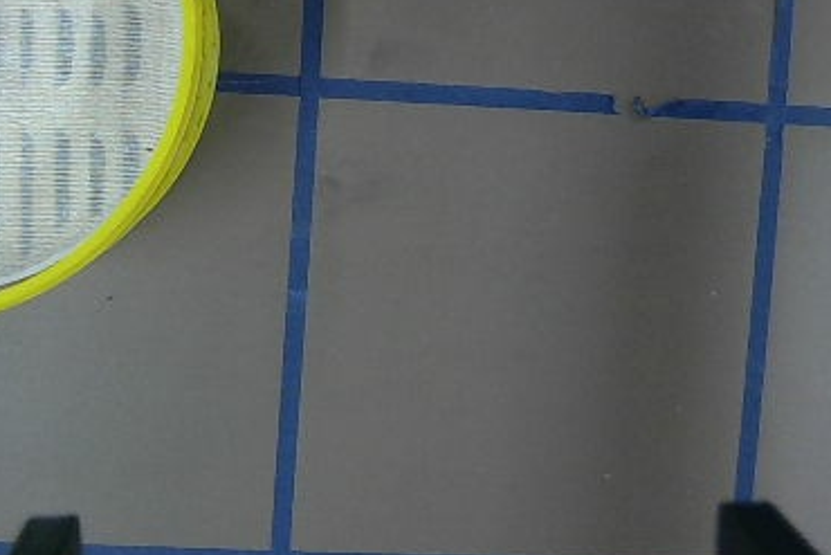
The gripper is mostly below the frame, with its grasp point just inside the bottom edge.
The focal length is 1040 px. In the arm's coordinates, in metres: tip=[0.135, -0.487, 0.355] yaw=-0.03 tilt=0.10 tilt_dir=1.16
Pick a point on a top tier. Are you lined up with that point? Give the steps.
Top tier: pixel (41, 106)
Where the gripper would land: (316, 266)
Gap right in the image ~ -0.112 m
Gap up in the image ~ 0.079 m
Image right, in the arm's axes = (cos(yaw), sin(yaw)) = (cos(-0.03), sin(-0.03)) = (1.000, -0.030)
Image up, in the arm's axes = (-sin(yaw), cos(yaw)) = (0.030, 1.000)
Move = gap right * image right + gap up * image up = -0.112 * (1.000, -0.030) + 0.079 * (0.030, 1.000) = (-0.110, 0.082) m
Goal = tip + move = (0.135, -0.487) + (-0.110, 0.082) = (0.025, -0.405) m
Distance to move = sqrt((-0.110)**2 + 0.082**2) = 0.137 m
Lined up (within 0.02 m)? 0.137 >= 0.02, so no
